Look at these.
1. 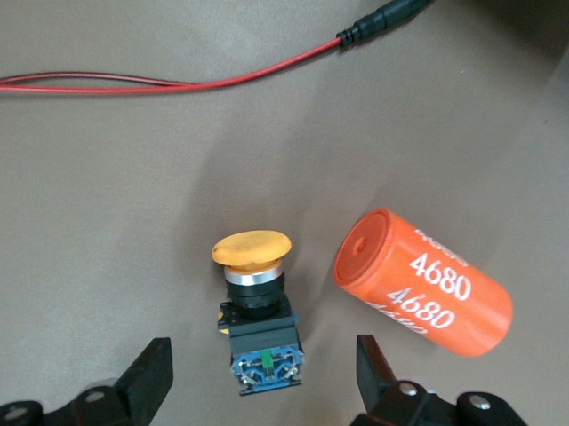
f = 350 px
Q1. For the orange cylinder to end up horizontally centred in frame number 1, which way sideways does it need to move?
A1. Left.

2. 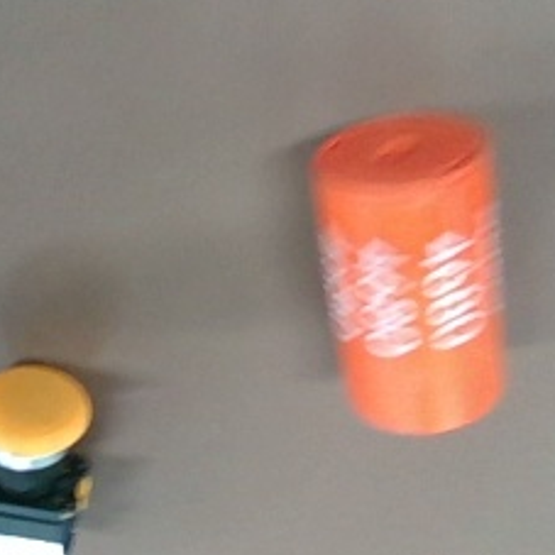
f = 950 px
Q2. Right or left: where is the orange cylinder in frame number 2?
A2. Right.

